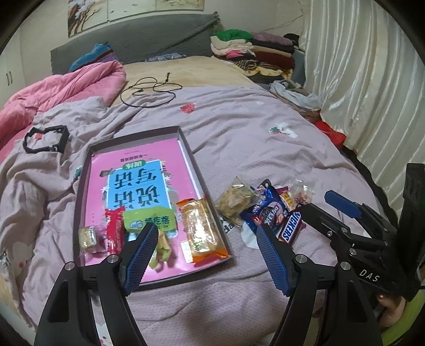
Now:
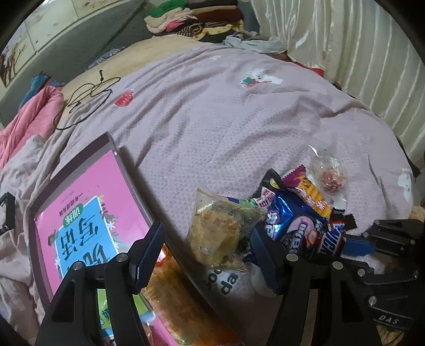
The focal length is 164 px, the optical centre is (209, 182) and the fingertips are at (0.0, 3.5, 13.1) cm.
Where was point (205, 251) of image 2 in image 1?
[229, 205]
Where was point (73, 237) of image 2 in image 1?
[130, 177]
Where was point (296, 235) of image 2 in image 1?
[272, 211]
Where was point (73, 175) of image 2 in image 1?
[141, 141]
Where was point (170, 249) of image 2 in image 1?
[206, 197]
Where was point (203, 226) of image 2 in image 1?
[233, 193]
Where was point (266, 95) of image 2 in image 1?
[281, 143]
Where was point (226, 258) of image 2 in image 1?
[235, 214]
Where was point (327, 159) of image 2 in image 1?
[302, 186]
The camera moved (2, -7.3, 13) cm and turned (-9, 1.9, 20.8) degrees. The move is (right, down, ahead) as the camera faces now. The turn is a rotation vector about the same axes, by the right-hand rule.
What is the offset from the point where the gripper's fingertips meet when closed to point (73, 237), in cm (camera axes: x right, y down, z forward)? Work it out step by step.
Same point in image 1: (130, 177)
Lens distortion: too large to triangulate
Depth by eye ≈ 15.6 cm
Right of the camera ≈ -18.3 cm
Down from the camera ≈ 7.4 cm
Offset = (right, down, depth) − fingertips = (-18.3, 7.4, 15.6) − (0.0, 3.5, 13.1) = (-18.3, 3.9, 2.5) cm
If I closed now, would that point be between the fingertips? no
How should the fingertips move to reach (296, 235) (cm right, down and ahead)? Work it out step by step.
Same point in image 1: (272, 211)
Lens distortion: too large to triangulate
Depth by eye ≈ 11.8 cm
Right of the camera ≈ 7.3 cm
Down from the camera ≈ 4.4 cm
Offset = (right, down, depth) − fingertips = (7.3, 4.4, 11.8) − (0.0, 3.5, 13.1) = (7.3, 0.9, -1.3) cm
If I closed now, would that point be between the fingertips? no
